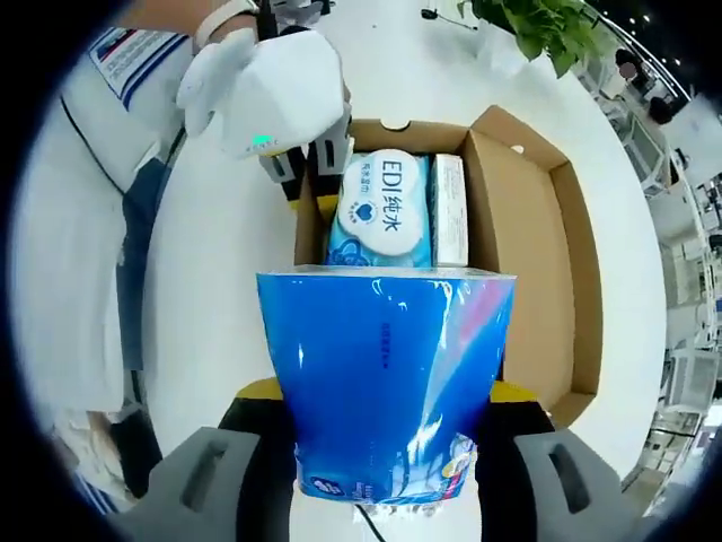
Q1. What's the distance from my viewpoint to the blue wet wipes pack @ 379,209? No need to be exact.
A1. Its depth is about 0.20 meters.

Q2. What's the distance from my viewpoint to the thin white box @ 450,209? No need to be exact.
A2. Its depth is about 0.20 meters.

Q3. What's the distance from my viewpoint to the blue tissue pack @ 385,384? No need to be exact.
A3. Its depth is about 0.07 meters.

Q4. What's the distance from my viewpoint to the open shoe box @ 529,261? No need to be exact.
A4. Its depth is about 0.18 meters.

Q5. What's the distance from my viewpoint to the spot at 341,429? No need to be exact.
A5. Its depth is about 0.07 meters.

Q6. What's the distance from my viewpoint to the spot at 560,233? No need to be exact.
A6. Its depth is about 0.21 meters.

